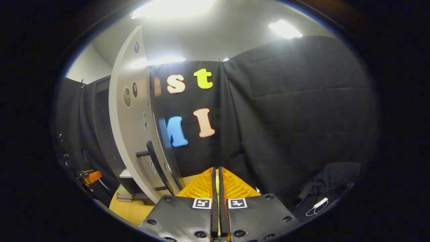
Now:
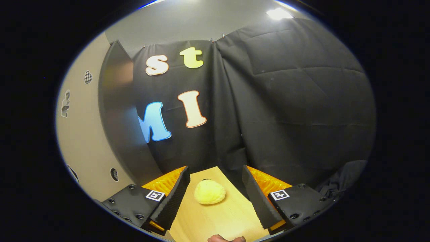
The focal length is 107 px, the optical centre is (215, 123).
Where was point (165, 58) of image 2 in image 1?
[182, 78]
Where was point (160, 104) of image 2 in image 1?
[180, 118]
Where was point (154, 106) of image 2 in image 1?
[175, 119]
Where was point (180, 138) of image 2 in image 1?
[194, 145]
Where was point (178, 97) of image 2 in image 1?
[194, 113]
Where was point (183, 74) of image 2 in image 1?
[196, 93]
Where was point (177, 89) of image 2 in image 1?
[193, 106]
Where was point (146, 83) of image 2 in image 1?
[168, 99]
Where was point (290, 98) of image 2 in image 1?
[279, 116]
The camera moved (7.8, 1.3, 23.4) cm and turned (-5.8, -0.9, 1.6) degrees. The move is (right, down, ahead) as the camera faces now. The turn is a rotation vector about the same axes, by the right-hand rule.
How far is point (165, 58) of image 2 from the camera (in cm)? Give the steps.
In image 1: (182, 78)
Lens distortion: too large to triangulate
Estimated depth ≈ 64.4 cm
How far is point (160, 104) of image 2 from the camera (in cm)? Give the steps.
In image 1: (180, 118)
Lens distortion: too large to triangulate
Estimated depth ≈ 64.2 cm
